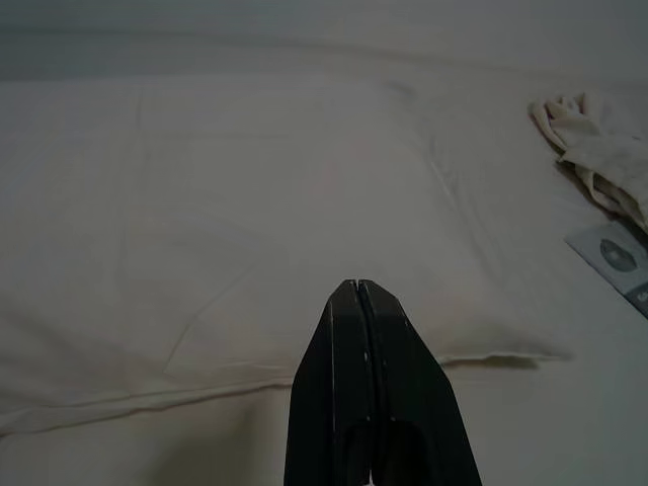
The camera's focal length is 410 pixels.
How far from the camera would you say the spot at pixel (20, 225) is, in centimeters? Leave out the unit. 29.9
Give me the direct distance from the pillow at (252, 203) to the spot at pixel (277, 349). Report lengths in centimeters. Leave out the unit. 11.6
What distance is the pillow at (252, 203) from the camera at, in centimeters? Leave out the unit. 33.1
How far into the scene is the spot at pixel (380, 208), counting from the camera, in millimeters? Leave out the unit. 346
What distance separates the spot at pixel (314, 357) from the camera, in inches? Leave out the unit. 3.1
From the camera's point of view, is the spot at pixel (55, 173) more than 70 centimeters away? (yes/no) No
